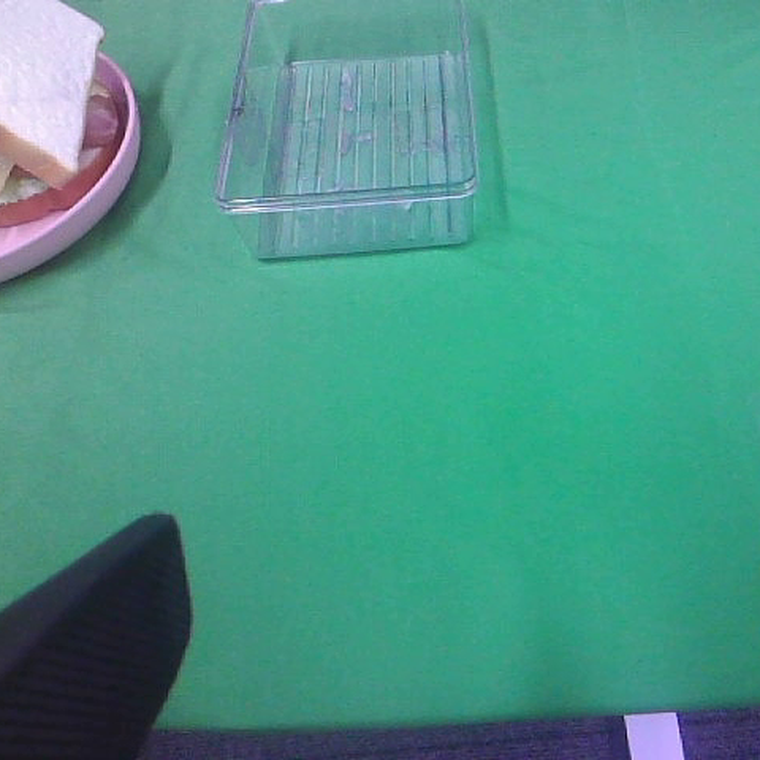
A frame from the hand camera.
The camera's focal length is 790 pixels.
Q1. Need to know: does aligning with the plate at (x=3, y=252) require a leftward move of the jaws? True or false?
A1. true

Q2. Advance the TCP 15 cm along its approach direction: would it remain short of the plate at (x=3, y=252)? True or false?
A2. true

